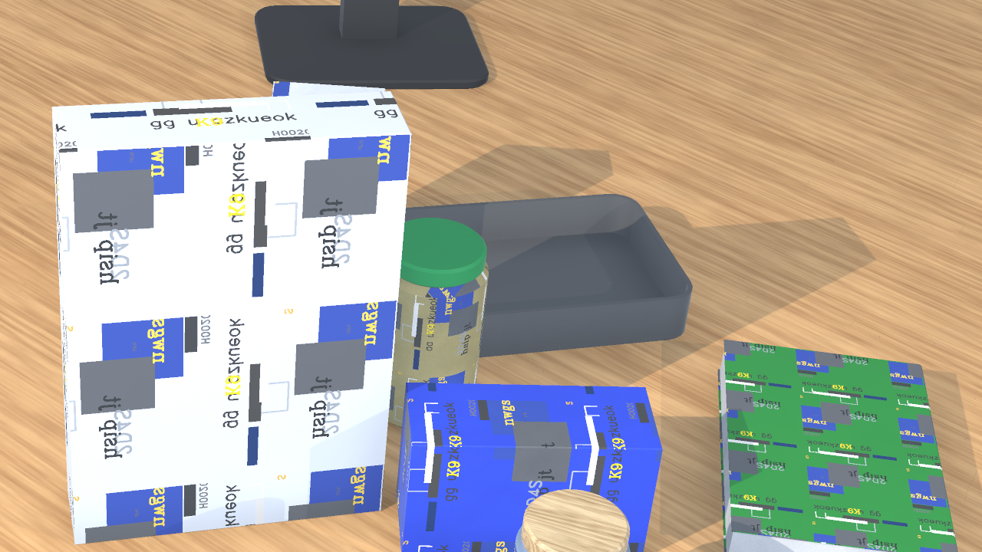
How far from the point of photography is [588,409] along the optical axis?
1205mm

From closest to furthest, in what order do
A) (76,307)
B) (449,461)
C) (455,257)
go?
1. (76,307)
2. (449,461)
3. (455,257)

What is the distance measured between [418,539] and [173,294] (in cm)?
24.0

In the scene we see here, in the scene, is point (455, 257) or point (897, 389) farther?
point (897, 389)

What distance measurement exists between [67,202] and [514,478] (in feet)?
1.114

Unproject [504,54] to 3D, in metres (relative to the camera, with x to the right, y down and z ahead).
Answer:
(0.014, -0.225, 1.849)

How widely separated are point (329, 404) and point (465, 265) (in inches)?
5.68

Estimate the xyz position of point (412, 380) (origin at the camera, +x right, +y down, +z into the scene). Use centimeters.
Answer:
(-5.6, 7.4, 129.1)

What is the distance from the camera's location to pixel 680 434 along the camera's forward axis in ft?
4.430

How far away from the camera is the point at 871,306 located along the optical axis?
1522mm

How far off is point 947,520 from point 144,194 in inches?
23.27

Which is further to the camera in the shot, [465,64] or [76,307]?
[465,64]

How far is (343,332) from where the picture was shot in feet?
3.778

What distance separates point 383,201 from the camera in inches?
43.49

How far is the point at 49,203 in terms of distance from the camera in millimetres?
1532

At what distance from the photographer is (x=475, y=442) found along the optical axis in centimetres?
116.5

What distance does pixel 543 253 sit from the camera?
1536mm
